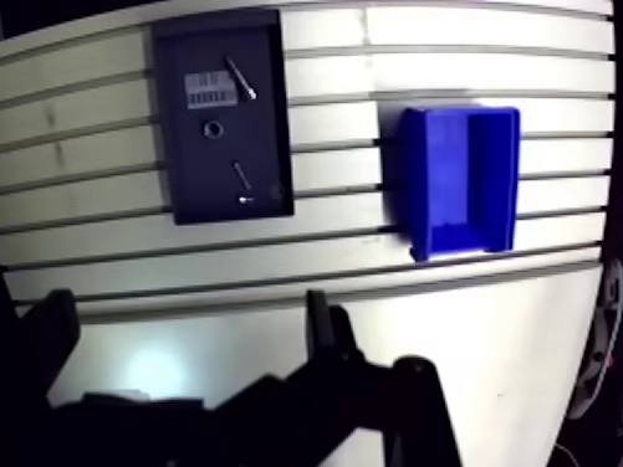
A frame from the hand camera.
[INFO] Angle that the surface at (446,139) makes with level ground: 1 deg
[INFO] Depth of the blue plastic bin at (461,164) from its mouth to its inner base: 7.0 centimeters
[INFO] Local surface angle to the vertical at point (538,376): 90 deg
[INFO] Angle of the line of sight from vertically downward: 20 deg
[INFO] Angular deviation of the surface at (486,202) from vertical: 10 deg
